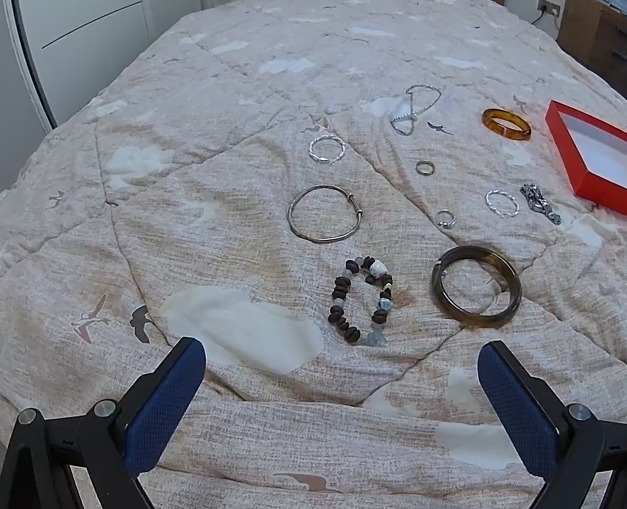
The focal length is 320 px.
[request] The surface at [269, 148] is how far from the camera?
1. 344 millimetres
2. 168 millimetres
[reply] 1.
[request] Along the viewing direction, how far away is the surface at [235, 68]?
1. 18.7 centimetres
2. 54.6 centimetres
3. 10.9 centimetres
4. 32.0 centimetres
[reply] 2.
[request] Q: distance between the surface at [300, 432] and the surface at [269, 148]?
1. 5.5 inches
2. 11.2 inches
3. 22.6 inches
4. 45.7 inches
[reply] 2.
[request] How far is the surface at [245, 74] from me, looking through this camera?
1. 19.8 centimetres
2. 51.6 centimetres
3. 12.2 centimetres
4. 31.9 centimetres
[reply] 2.
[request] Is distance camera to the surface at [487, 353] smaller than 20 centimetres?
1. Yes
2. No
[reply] 1.
